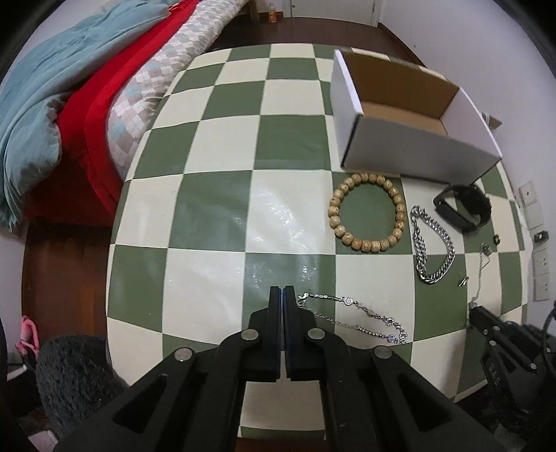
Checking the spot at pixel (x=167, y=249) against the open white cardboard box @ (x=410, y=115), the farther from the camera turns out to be the open white cardboard box @ (x=410, y=115).
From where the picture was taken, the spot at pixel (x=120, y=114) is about 23.1 centimeters away.
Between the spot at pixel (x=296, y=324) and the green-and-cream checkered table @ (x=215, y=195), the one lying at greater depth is the green-and-cream checkered table @ (x=215, y=195).
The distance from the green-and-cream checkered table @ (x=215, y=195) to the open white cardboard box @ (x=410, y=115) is 27.1 centimeters.
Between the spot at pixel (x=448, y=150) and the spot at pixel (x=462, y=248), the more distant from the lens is the spot at pixel (x=462, y=248).
